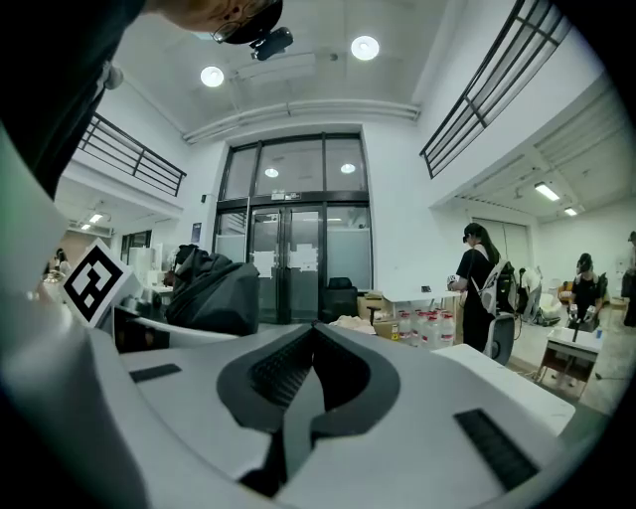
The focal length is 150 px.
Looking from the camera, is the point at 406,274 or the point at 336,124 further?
the point at 336,124

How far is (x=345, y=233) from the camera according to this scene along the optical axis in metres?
2.94

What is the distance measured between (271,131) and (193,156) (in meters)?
2.41

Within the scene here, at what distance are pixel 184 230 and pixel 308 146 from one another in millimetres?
3637

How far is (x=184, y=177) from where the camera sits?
303.9cm

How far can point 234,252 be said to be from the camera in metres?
3.13

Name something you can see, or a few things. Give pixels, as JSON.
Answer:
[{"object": "umbrella", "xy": [211, 291]}]

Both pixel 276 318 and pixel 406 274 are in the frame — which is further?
pixel 276 318

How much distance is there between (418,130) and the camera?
104.34 inches

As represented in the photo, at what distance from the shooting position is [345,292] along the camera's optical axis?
6.961 ft

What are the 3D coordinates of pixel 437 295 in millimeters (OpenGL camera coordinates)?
(1851, -666, -1879)

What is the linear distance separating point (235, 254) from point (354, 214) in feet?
8.98

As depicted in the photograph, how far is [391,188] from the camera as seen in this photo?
263.1 centimetres

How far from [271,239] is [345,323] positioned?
2198 millimetres

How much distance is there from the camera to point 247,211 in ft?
10.18

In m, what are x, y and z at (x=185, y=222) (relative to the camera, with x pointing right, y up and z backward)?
(-3.179, 0.728, -2.916)

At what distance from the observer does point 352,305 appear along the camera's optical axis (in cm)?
206.1
